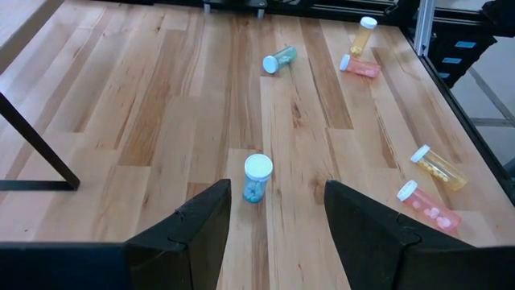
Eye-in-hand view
(1) Were the two exactly the same model, which would appear bigger in this gripper's view, the white cap @ (258, 162) or the yellow bottle @ (368, 22)?
Solution: the white cap
(2) Rebuilding this photo as paper cutout layers, should the white cap @ (258, 162) be placed behind the yellow bottle @ (368, 22)?
Solution: no
(3) Which way, rightward or leftward in the camera's view, must the yellow bottle @ (368, 22) be slid to knock into the white cap @ (258, 162)?
Solution: leftward
(4) If the gripper moves left in the camera's view, relative to the yellow bottle @ (368, 22) is it heading away from it or toward it?
Solution: away from it
